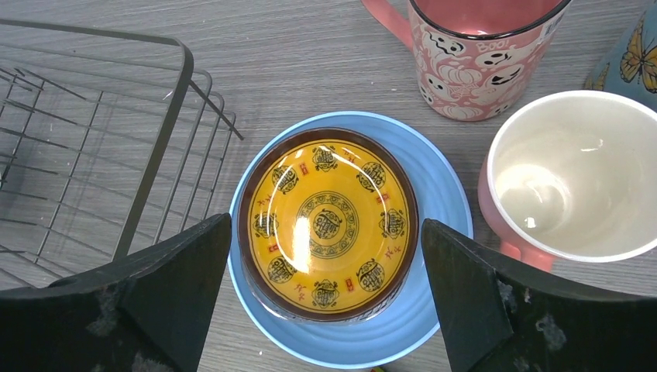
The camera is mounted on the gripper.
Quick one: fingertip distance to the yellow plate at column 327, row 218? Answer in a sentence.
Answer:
The separation between the fingertips and the yellow plate at column 327, row 218 measures 12.5 centimeters.
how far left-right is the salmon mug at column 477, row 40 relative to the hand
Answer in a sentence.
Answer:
Seen from the wrist camera, the salmon mug at column 477, row 40 is offset from the fingertips by 7.7 centimeters to the right.
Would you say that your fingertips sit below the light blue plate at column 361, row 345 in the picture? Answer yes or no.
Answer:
No.
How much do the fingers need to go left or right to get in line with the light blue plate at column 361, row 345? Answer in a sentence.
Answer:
The left/right gap between the gripper fingers and the light blue plate at column 361, row 345 measures 2.6 centimeters to the right.
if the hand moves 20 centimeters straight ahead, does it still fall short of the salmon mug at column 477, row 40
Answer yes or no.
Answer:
no
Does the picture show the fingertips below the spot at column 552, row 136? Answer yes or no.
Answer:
Yes.
